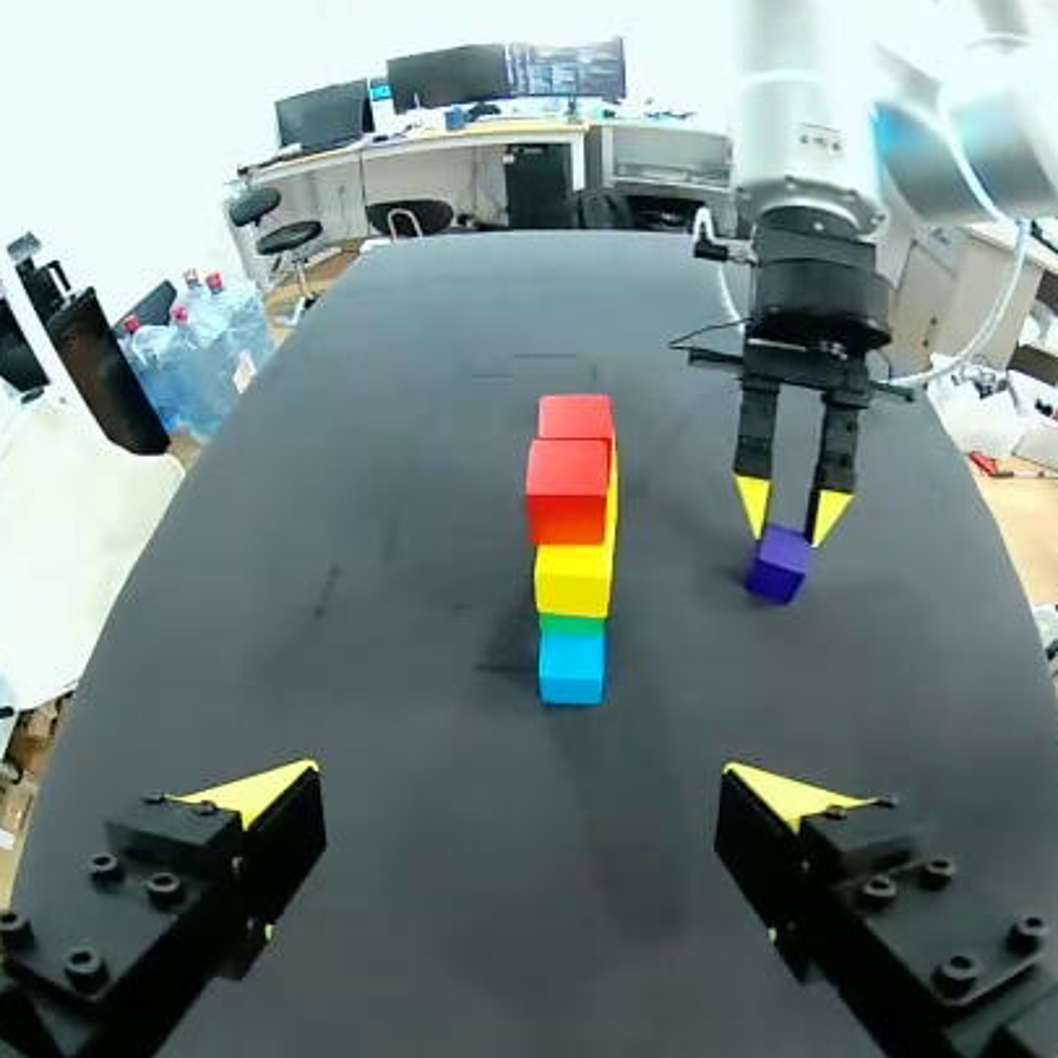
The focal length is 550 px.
Prompt: Asked to hand over the right-hand one of the two as seen in the picture, which would you give, the purple cube @ <785, 553> or the yellow cube @ <571, 571>? Return JSON.
Response: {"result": "the purple cube"}

Prompt: After a left-right flip of the picture, where would the purple cube @ <785, 553> sit relative to the blue cube @ <571, 657>: left or right? Return JSON.
Response: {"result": "left"}

